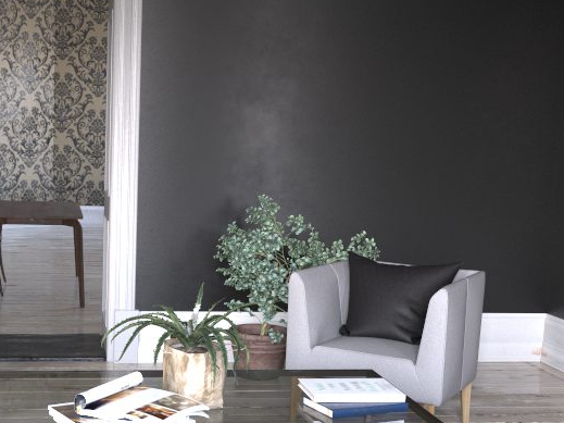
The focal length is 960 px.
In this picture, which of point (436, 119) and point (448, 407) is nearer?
point (448, 407)

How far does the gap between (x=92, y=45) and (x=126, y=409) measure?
41.5 ft

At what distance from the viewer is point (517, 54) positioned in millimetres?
6500

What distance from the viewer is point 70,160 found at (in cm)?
1471

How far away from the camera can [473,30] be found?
21.0ft

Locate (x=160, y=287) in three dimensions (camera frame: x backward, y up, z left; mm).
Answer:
(-6077, -484, 774)

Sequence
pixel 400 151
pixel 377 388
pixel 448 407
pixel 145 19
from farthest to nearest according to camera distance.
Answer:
pixel 400 151 → pixel 145 19 → pixel 448 407 → pixel 377 388

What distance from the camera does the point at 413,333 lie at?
4.74 metres

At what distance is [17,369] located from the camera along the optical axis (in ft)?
18.8

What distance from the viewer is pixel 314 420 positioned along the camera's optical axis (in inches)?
119

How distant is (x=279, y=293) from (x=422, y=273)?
0.76m

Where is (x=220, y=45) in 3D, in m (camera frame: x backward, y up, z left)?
(-6.04, 1.04, 0.39)

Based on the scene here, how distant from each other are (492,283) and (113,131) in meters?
2.72

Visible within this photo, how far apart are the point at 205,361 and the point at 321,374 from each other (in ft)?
2.38

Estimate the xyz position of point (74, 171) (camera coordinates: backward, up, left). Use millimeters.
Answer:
(-14743, 626, 3212)

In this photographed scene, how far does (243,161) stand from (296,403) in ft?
10.2

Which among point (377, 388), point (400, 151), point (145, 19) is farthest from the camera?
point (400, 151)

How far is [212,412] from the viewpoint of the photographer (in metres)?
3.04

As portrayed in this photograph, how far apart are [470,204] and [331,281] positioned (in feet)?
6.20

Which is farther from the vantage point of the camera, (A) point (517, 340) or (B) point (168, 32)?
(A) point (517, 340)

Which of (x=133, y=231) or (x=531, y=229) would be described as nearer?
(x=133, y=231)

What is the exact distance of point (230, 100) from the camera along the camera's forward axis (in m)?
6.09

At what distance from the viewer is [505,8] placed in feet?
21.2
